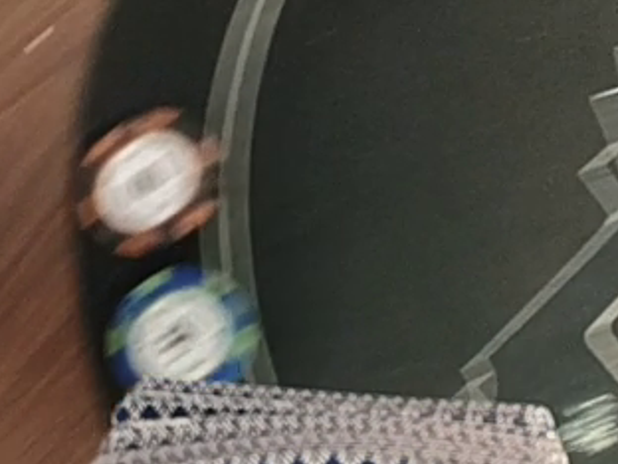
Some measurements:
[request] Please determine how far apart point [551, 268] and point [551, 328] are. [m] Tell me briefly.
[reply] About 0.019 metres, straight-line.
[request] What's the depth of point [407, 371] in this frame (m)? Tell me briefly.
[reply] Depth: 0.198 metres.
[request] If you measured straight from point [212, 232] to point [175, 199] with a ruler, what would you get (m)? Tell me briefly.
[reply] I get 0.017 metres.
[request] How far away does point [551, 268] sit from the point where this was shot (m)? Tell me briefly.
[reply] The camera is 0.199 metres from point [551, 268].
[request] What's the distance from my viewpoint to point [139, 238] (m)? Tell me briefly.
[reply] Approximately 0.192 metres.
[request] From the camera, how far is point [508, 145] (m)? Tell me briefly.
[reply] Close to 0.202 metres.
